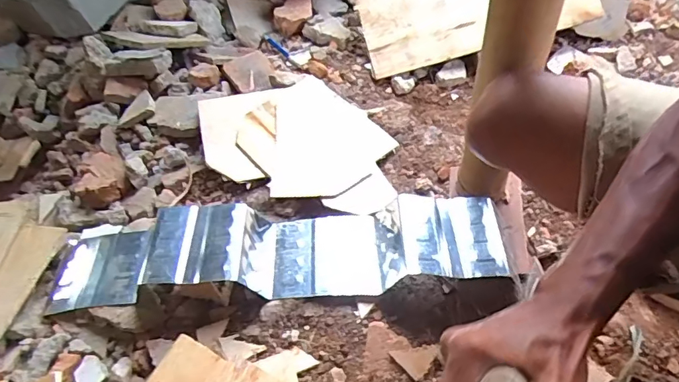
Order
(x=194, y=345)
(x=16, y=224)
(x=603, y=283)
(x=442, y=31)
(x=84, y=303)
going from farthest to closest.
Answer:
(x=442, y=31), (x=16, y=224), (x=84, y=303), (x=194, y=345), (x=603, y=283)

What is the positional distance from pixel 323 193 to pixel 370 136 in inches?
5.93

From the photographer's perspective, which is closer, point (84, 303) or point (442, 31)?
point (84, 303)

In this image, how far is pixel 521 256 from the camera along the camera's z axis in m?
0.652

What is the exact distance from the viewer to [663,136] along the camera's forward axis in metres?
0.340

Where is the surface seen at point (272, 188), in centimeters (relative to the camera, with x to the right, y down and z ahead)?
(-9.9, -0.3, 70.6)

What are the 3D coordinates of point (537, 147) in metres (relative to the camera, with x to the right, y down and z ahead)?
(0.187, -0.041, 0.455)

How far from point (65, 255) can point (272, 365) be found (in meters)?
0.380

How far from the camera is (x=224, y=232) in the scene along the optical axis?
0.628 metres

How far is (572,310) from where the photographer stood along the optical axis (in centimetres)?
31.4

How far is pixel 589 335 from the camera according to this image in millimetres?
306

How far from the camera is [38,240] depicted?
0.702 meters

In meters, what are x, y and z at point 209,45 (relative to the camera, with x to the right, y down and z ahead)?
(-0.268, -0.301, 0.992)

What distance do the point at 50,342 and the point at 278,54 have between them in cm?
66.5

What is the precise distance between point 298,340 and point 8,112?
0.795 metres

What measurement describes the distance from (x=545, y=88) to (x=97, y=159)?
0.686 meters

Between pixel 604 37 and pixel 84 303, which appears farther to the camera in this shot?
pixel 604 37

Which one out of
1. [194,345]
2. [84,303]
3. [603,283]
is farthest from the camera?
[84,303]

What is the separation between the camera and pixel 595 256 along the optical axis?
0.327 meters

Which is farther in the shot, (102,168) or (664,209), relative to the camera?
(102,168)

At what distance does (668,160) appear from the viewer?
1.083 ft

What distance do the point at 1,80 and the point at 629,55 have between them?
1243 millimetres

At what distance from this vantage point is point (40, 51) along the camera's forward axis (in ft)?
3.288
